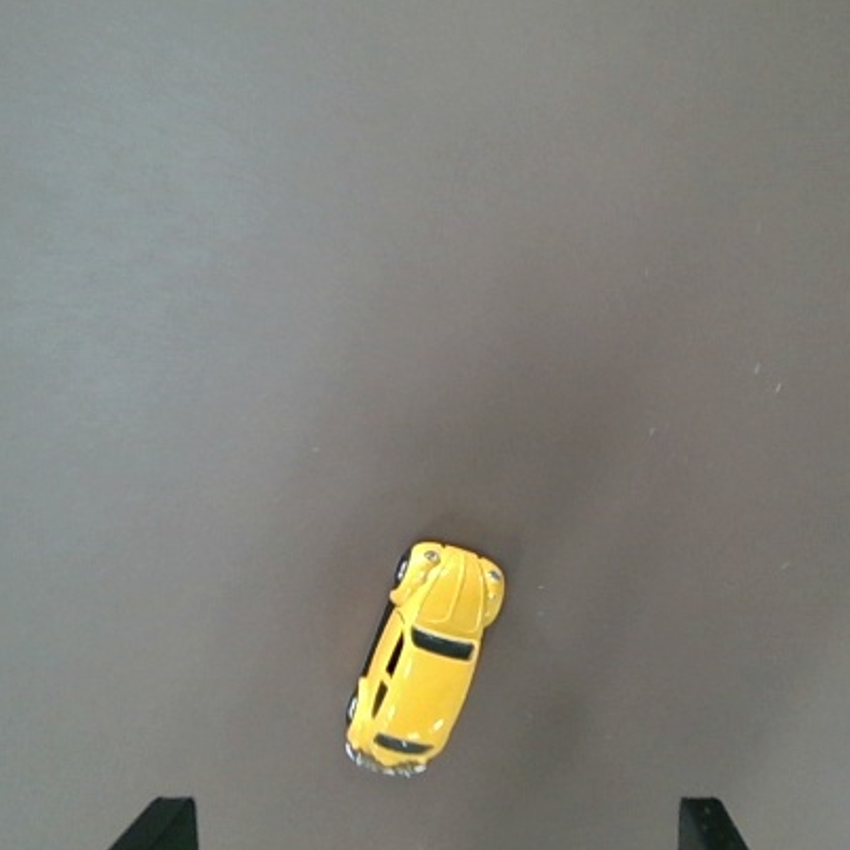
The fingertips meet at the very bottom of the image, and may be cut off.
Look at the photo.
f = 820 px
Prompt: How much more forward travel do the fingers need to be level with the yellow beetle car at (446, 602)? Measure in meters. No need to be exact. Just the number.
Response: 0.20

